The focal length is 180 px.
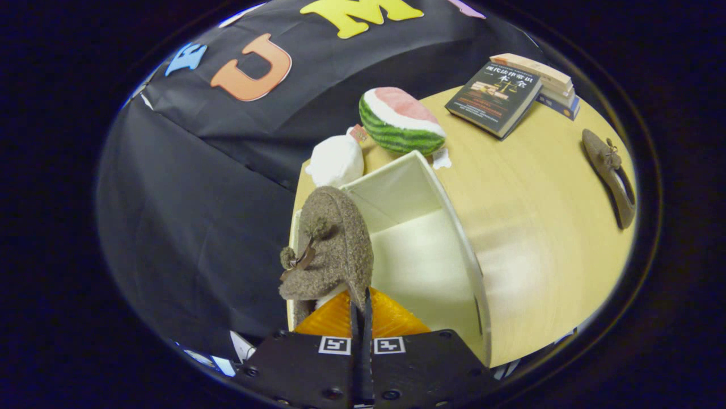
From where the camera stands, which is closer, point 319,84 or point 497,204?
point 497,204

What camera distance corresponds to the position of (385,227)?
316mm

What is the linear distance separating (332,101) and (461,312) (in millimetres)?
750

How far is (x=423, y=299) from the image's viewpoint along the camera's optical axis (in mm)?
238

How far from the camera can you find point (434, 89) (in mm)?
498

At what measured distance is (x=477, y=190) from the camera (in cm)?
28.1

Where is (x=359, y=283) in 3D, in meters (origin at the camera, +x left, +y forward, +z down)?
(0.006, 0.118, 0.061)

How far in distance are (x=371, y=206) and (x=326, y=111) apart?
0.55 meters

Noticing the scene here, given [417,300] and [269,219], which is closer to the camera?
[417,300]

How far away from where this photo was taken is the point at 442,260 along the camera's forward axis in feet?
0.81

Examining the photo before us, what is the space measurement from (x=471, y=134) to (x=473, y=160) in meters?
0.09

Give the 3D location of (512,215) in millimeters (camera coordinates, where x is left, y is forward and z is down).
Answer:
(-232, 225, 13)

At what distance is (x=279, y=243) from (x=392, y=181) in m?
0.79

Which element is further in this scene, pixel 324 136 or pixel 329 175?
pixel 324 136

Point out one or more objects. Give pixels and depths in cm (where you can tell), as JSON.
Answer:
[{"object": "open storage box", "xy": [454, 227]}, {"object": "watermelon plush", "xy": [400, 120], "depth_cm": 29.7}, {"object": "white plush", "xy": [336, 162], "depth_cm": 37.1}, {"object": "table", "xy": [527, 227]}]

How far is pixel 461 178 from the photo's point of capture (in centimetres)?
30.7

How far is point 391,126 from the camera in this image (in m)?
0.31

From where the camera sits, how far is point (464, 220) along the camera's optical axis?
0.902 feet
